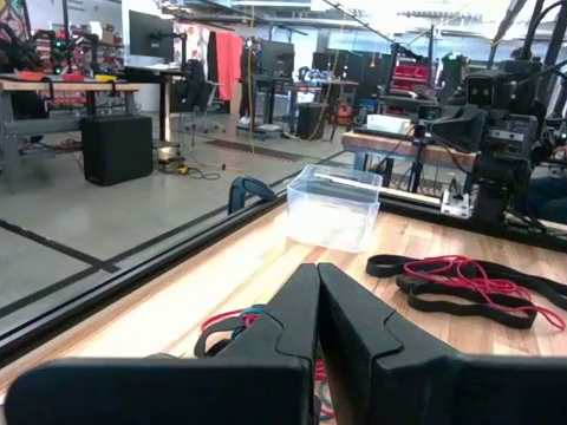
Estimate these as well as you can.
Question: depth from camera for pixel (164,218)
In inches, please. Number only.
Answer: 109.5

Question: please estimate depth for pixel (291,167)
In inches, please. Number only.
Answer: 179.3

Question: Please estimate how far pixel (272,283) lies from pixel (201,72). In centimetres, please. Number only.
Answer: 464.7

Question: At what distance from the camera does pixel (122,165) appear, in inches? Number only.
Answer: 134.5

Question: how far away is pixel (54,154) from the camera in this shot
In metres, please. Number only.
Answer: 3.421

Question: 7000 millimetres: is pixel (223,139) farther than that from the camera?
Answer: no

